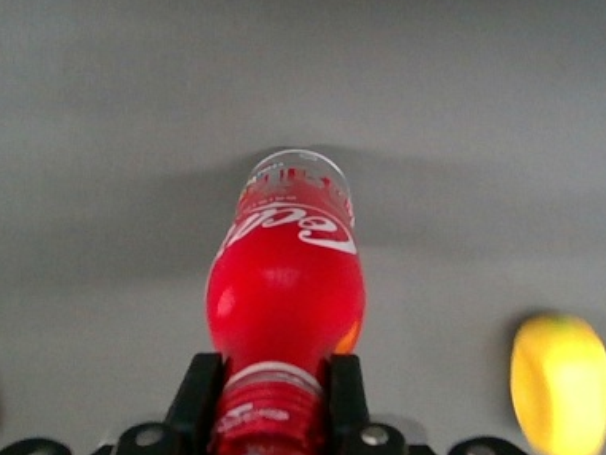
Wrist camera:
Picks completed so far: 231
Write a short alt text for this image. Gripper holding a red Coca-Cola bottle
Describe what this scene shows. A red bottle with white lettering sits between the black fingers of a gripper, above a plain grey surface. A yellow object is partly in view at the lower right.
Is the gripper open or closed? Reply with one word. Closed
Is distance camera to point <81, 2> smaller than 360 millimeters? Yep
How far would I have to move to get from the coke bottle at <285, 276> to point <522, 185> in a straight line? Roughly 190 millimeters
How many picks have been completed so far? So far, 231 picks have been completed.
